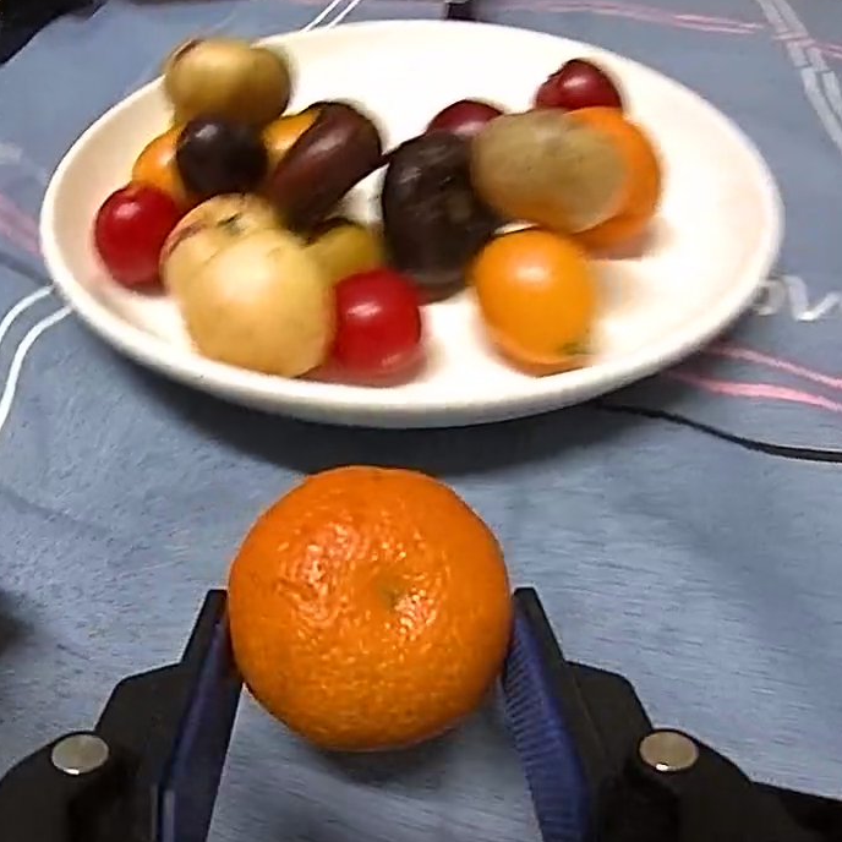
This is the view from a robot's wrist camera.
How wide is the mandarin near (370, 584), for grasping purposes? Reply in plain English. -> About 4.1 cm.
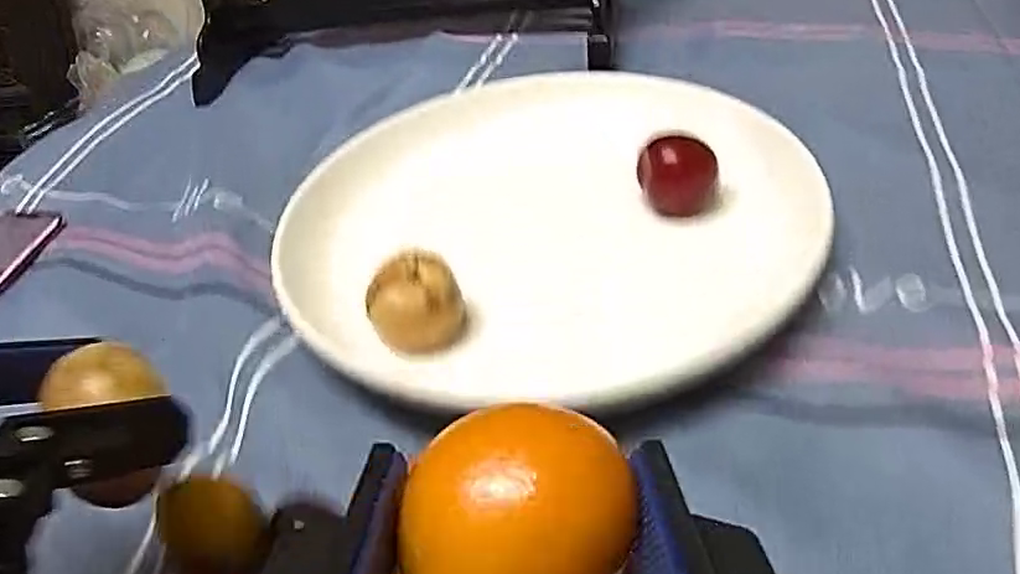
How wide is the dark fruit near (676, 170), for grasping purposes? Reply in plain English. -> About 3.8 cm.
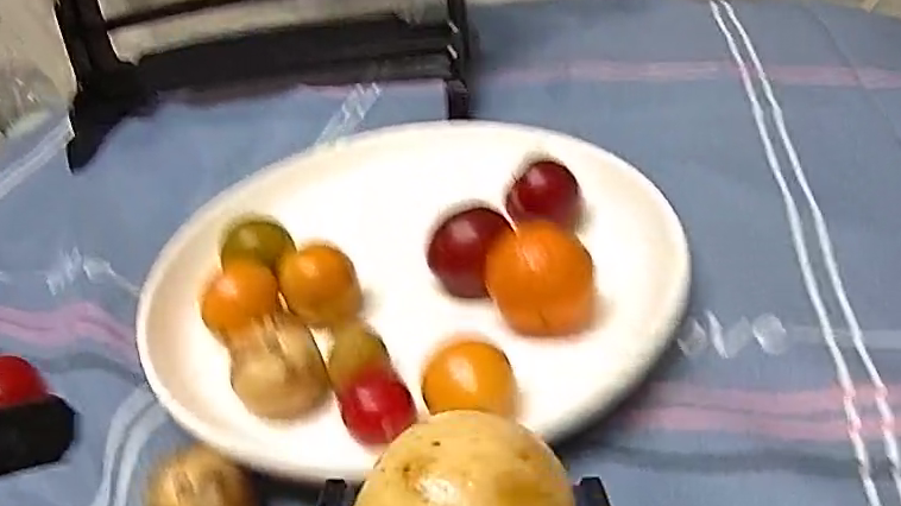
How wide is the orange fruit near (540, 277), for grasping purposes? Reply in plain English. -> About 4.5 cm.
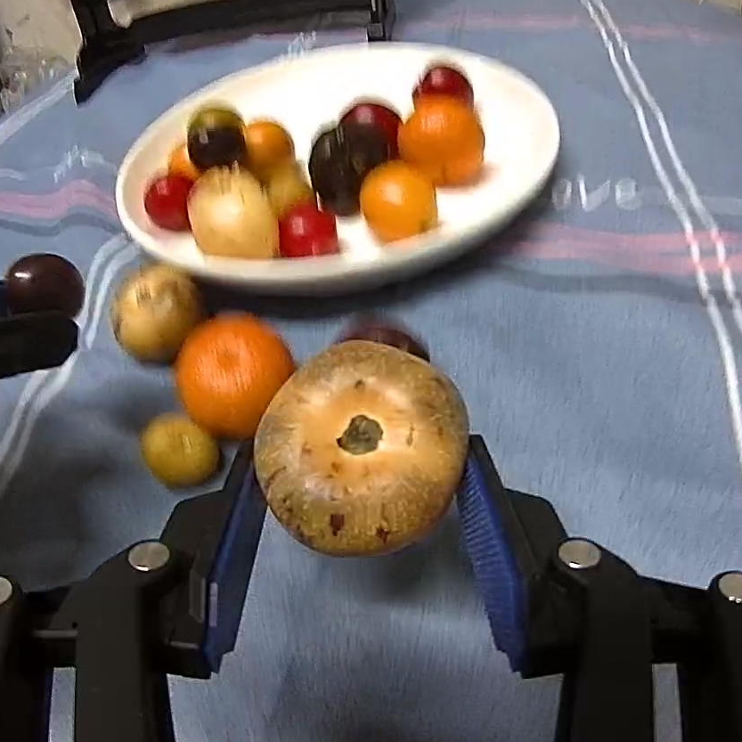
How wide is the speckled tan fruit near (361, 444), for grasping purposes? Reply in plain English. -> About 4.1 cm.
